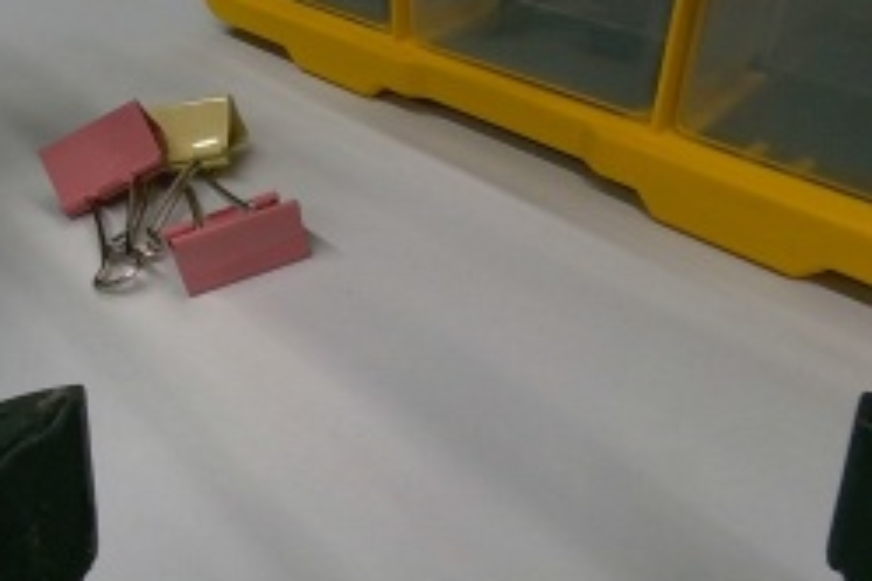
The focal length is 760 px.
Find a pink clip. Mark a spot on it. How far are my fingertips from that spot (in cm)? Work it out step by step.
Where the fingertips would meet: at (443, 398), depth ≈ 11.2 cm
Pink clip: at (246, 239), depth ≈ 24.1 cm
Forward = object depth - fingertip depth = 24.1 - 11.2 = 12.9 cm
Right of the fingertips ≈ -5.2 cm
Down from the fingertips ≈ -4.3 cm
Distance = √(forward² + right² + down²) = √(12.9² + (-5.2)² + (-4.3)²) = 14.6 cm
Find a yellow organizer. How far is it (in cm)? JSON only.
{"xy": [845, 92], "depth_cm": 20.5}
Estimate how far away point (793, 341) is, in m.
0.21
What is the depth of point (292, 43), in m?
0.35
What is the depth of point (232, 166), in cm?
30.0
